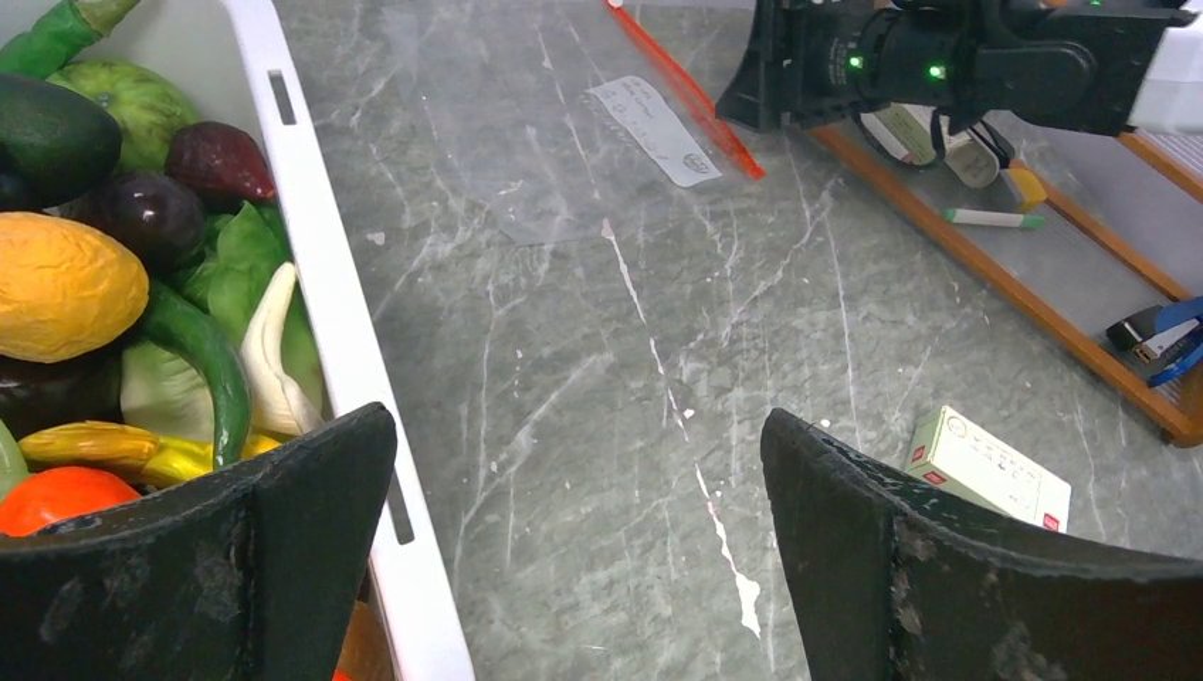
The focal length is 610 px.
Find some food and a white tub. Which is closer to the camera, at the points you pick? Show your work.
Food: at (73, 283), depth ≈ 22.5 cm
White tub: at (210, 43), depth ≈ 33.8 cm
Depths: 22.5 < 33.8
Closer: food
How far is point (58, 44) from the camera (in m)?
0.303
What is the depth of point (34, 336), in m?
0.227
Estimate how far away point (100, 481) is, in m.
0.213
